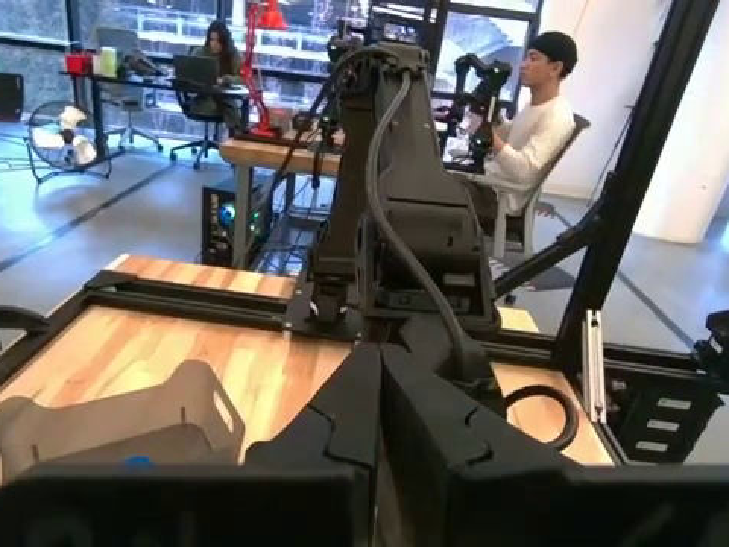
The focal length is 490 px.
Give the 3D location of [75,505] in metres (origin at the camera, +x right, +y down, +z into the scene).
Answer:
(-0.021, 0.017, 0.034)

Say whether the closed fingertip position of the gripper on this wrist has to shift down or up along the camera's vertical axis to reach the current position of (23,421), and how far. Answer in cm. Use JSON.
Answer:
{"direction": "down", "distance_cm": 11.7}

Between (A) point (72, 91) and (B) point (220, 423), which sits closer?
(B) point (220, 423)

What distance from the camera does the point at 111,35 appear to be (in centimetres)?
427.0

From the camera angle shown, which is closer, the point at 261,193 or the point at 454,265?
the point at 454,265

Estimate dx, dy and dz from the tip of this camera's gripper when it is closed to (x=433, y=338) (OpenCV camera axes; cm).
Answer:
(3.3, 1.4, 15.4)

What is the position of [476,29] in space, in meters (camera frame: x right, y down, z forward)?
(0.963, -2.116, 4.336)

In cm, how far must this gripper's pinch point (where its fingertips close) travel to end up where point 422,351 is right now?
14.8

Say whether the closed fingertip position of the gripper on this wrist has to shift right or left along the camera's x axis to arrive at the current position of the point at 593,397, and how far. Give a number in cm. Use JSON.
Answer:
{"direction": "right", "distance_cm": 30.7}

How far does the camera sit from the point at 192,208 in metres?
3.650

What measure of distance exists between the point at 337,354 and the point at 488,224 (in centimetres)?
188.5

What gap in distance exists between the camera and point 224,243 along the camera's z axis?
2.560 metres

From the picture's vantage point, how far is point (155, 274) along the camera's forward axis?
0.830 metres

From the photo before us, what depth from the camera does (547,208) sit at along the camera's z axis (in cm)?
471.3

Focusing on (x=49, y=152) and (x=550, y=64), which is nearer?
(x=550, y=64)

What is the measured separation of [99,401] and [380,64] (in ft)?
1.365

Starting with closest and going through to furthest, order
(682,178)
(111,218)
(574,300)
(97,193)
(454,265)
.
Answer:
(454,265) < (574,300) < (111,218) < (97,193) < (682,178)

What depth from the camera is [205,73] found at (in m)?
3.643

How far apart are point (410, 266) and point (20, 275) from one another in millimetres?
2803

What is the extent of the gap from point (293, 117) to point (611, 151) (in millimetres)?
3374

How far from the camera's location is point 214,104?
3.991 metres

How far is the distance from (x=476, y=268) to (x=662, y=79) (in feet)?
1.495

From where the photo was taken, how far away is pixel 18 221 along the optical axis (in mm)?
3015

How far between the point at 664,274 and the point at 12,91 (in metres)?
5.687

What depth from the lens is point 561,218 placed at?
469.4 centimetres

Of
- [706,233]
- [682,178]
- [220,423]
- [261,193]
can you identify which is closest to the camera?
[220,423]

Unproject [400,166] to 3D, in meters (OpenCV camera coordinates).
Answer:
(0.024, -0.073, 0.337)
